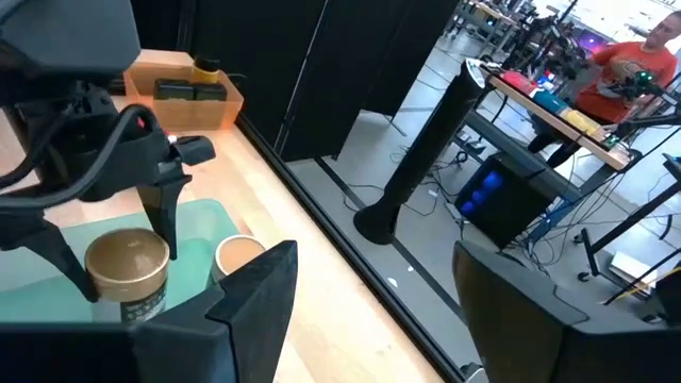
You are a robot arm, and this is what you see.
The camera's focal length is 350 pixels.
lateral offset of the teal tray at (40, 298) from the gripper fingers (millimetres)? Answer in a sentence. The off-center distance of the teal tray at (40, 298) from the gripper centerline is 322 mm left.
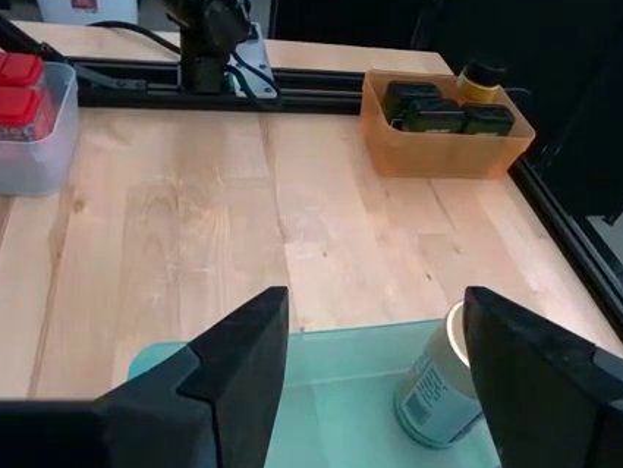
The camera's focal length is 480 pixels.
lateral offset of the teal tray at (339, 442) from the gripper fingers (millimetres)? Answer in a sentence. The off-center distance of the teal tray at (339, 442) from the gripper centerline is 6 mm left.
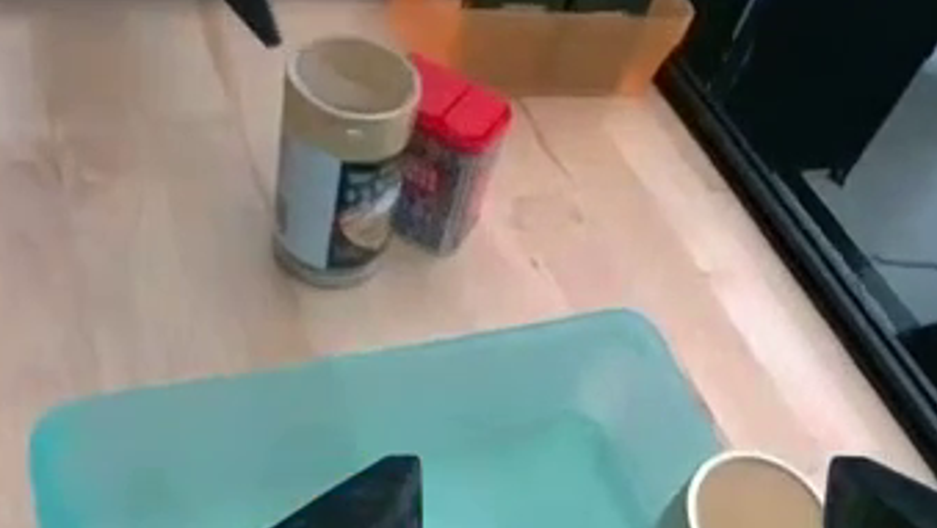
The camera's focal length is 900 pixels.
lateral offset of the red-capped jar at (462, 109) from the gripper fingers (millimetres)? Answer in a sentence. The off-center distance of the red-capped jar at (462, 109) from the gripper centerline is 49 mm left.
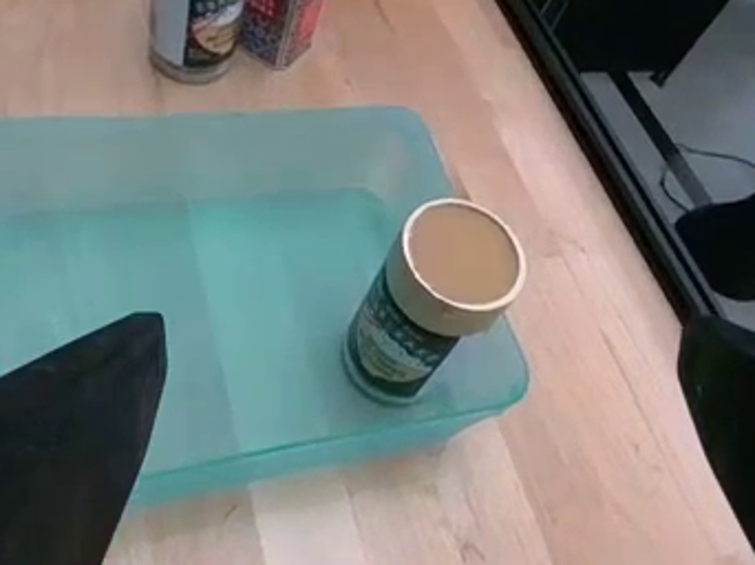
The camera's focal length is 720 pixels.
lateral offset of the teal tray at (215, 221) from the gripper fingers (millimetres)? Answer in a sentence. The off-center distance of the teal tray at (215, 221) from the gripper centerline is 94 mm left.
